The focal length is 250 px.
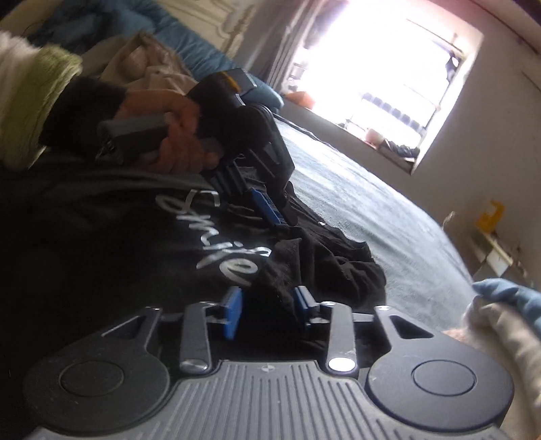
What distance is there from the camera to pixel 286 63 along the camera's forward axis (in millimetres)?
1889

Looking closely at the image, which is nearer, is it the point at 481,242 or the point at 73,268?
the point at 73,268

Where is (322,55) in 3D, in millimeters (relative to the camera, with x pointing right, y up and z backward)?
(540, 1816, -2083)

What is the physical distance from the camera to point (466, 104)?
1.35m

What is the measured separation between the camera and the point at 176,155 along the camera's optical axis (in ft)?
0.71

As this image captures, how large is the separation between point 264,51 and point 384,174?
1.50 m

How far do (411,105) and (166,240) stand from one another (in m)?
2.69

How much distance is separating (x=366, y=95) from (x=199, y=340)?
269.1 centimetres

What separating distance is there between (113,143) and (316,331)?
0.20 metres

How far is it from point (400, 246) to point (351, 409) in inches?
22.80

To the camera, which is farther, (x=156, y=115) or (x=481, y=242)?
(x=481, y=242)

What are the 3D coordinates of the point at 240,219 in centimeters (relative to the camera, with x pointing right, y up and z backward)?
(-3.3, 1.6, -30.0)

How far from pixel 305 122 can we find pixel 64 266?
7.312 ft

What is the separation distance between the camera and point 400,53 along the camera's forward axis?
1767 millimetres

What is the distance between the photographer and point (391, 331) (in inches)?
2.70

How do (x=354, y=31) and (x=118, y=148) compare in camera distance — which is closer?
(x=118, y=148)

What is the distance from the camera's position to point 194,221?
26.2 cm

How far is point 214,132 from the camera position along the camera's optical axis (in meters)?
0.24

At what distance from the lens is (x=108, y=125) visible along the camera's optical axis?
167mm

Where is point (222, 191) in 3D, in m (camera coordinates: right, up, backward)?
(-0.056, 0.050, -0.301)

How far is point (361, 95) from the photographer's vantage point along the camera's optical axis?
2.15 m

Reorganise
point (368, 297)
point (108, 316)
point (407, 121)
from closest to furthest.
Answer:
point (108, 316), point (368, 297), point (407, 121)

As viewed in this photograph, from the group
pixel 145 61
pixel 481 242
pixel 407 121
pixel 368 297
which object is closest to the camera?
pixel 368 297
